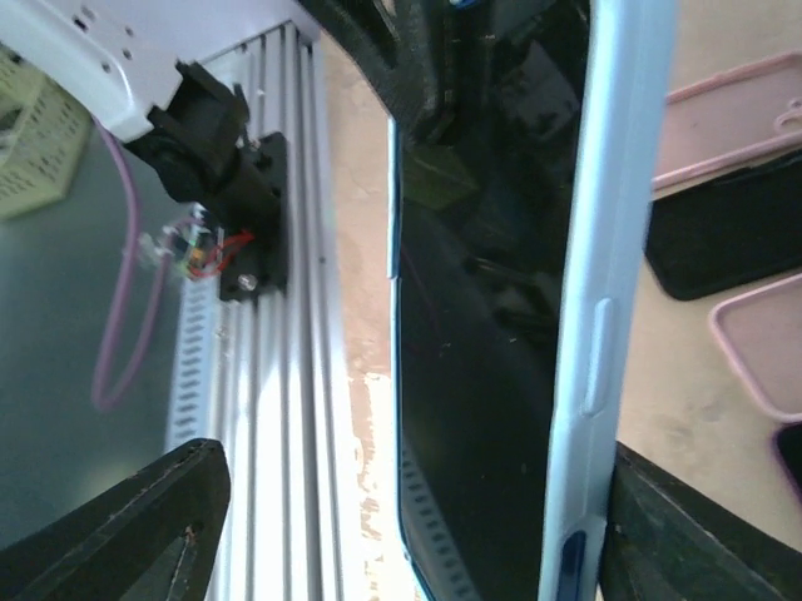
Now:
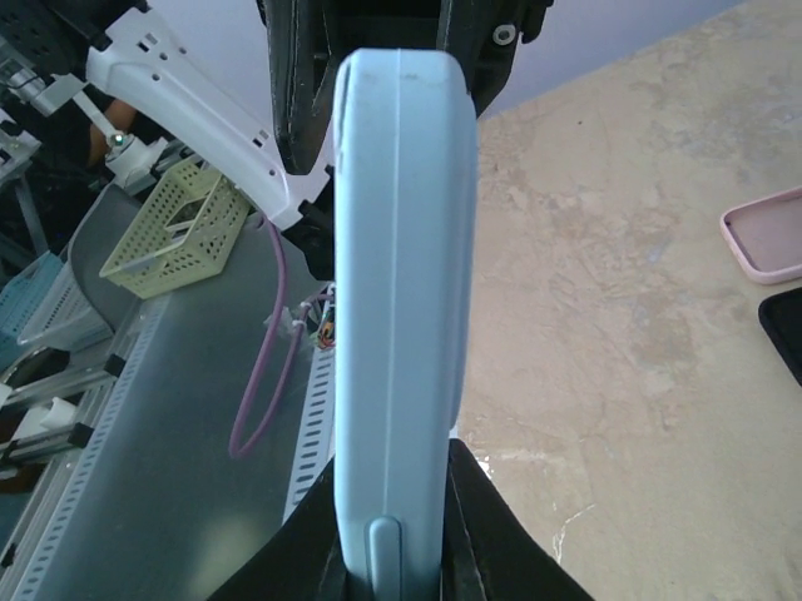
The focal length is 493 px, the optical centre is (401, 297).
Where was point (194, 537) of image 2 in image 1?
[63, 498]
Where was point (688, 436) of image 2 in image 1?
hidden
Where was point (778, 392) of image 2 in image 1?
[645, 297]
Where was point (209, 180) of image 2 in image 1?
[33, 83]
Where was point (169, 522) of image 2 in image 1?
[30, 486]
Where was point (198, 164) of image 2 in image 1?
[15, 60]
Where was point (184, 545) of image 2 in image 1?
[51, 508]
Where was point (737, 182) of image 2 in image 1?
hidden
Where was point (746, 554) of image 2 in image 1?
hidden
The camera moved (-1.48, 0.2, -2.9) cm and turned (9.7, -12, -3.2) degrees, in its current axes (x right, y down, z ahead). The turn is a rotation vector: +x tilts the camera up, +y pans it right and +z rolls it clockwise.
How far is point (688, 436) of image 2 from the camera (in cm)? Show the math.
Same point in image 1: hidden, so can't triangulate
Depth by eye ≈ 31.4 cm
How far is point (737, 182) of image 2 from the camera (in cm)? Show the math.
Same point in image 1: hidden, so can't triangulate
Depth by eye ≈ 41.0 cm
